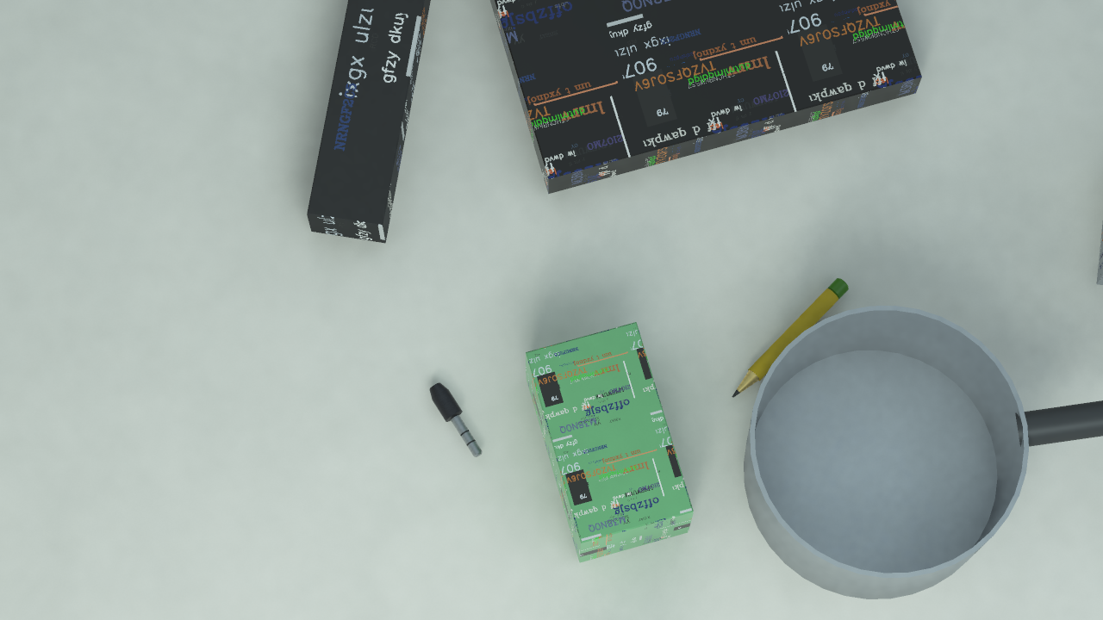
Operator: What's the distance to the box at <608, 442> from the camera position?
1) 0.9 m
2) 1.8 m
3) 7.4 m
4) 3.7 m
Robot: 2)
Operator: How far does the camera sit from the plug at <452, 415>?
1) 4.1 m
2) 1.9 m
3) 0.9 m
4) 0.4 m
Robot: 2)
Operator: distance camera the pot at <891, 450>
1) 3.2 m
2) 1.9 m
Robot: 2)
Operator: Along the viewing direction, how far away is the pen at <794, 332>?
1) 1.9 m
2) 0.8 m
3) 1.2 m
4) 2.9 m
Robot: 1)
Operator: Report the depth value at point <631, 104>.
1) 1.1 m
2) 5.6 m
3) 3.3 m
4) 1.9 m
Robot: 4)
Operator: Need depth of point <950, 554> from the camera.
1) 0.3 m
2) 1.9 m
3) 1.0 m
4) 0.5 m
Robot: 2)
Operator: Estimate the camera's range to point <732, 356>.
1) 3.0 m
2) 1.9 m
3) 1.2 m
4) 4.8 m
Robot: 2)
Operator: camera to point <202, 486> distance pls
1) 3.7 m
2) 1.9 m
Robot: 2)
